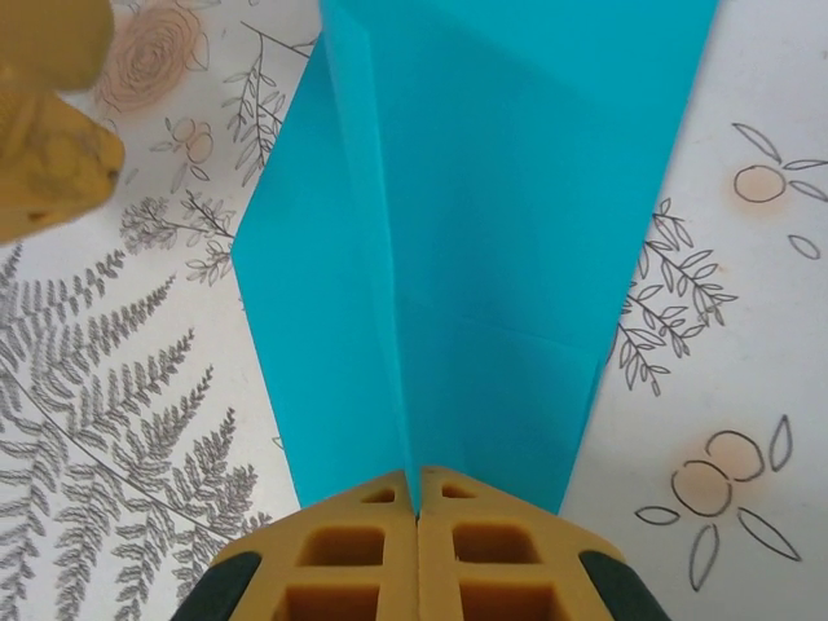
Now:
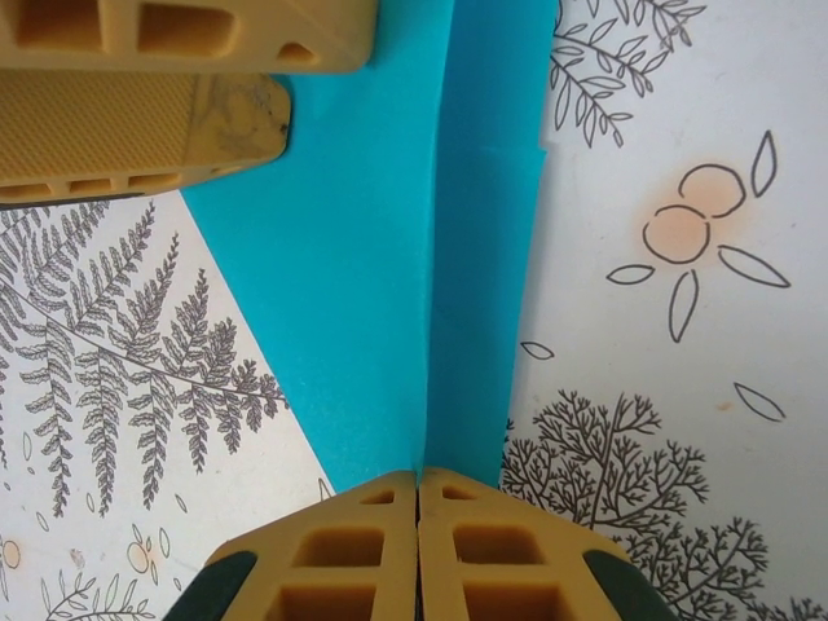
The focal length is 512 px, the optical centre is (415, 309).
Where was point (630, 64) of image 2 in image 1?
[671, 326]
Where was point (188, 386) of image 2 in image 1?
[190, 526]
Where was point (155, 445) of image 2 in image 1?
[138, 584]
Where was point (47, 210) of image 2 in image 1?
[75, 307]
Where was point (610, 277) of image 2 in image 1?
[638, 514]
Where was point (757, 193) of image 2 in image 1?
[774, 467]
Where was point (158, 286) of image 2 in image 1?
[180, 415]
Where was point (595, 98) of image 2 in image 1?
[639, 348]
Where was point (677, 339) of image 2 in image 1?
[696, 588]
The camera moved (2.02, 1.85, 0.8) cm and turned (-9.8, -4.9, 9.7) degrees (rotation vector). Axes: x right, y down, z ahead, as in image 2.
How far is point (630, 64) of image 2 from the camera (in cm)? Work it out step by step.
Same point in image 1: (671, 326)
Lens distortion: small
Without the rotation = (671, 326) rotated by (9.8, 4.9, -9.7) degrees = (725, 187)
Disparity in y = 187 - 64 = 123 px
Pixels from centre = 187 - 309 = -122 px
Depth = (focal length * move down - pixels from centre * move ahead) / disparity = (512 * 1.85 - (-122) * 0.8) / 123 = (947.2 - (-97.6)) / 123 = 1044.8 / 123 = 8.5 cm
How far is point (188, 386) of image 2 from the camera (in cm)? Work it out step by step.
Same point in image 1: (190, 526)
Lens distortion: small
Without the rotation = (190, 526) rotated by (9.8, 4.9, -9.7) degrees = (281, 452)
Disparity in x = 281 - 188 = 93 px
Pixels from centre = 281 - 415 = -134 px
Depth = (focal length * move right - pixels from centre * move ahead) / disparity = (512 * 2.02 - (-134) * 0.8) / 93 = (1034.24 - (-107.2)) / 93 = 1141.44 / 93 = 12.3 cm
